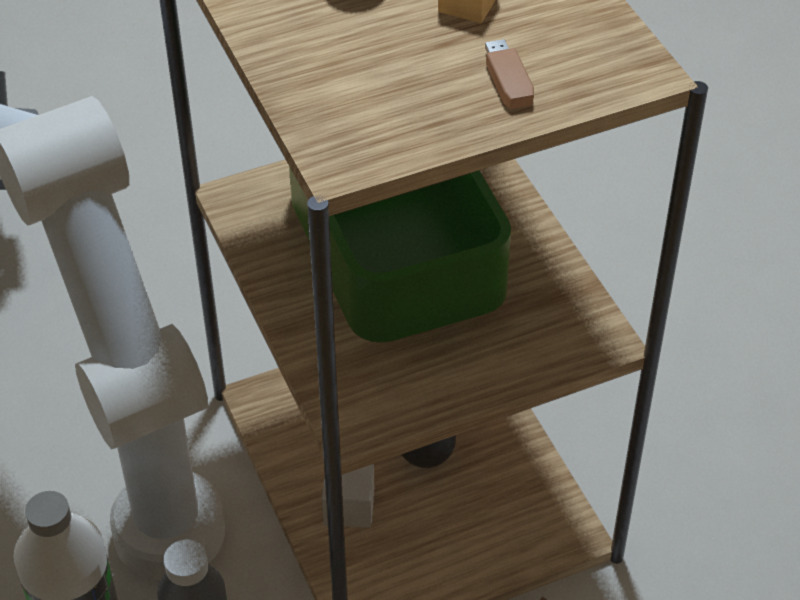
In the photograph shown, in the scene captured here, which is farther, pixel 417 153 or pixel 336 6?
pixel 336 6

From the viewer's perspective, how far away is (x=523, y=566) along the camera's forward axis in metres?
1.299

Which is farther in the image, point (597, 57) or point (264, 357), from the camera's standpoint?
point (264, 357)

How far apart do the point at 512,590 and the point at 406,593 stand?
8.3cm

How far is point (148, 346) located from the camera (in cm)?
116.1

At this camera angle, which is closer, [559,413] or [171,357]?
[171,357]

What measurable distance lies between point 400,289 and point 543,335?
0.112 m

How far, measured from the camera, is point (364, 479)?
1.308 m

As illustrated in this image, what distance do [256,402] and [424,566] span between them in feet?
0.715

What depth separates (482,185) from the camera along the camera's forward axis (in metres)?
1.150

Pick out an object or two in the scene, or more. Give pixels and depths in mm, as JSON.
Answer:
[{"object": "bottle", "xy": [61, 553], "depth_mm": 1153}]

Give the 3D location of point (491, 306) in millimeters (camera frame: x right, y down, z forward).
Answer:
(64, 5, 1151)

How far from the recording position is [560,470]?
136.1 cm

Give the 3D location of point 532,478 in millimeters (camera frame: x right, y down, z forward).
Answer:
(109, 147, 1355)

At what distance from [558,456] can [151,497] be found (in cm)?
34.4

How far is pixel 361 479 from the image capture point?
1308 mm

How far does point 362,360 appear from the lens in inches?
44.36

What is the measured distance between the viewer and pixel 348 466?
107.4cm
